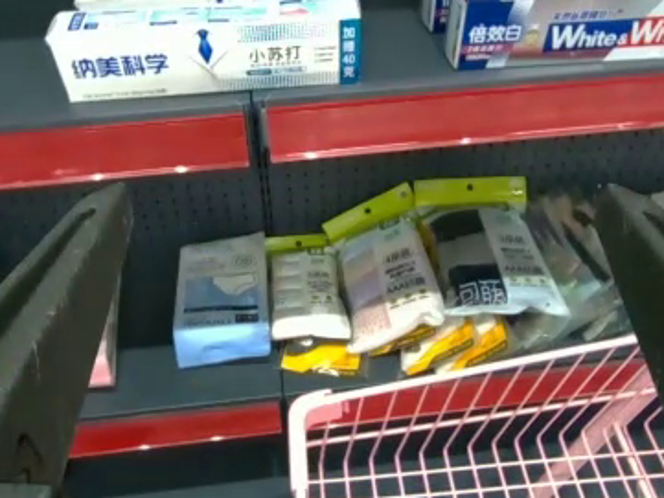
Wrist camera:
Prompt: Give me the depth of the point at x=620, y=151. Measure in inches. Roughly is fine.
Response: about 36 in

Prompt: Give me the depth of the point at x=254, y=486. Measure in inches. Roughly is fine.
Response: about 41 in

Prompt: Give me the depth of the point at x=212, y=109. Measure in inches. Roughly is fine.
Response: about 17 in

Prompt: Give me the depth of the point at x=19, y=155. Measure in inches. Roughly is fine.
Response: about 16 in

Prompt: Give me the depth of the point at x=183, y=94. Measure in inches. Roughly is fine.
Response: about 17 in

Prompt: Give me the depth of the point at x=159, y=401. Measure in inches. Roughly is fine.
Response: about 29 in

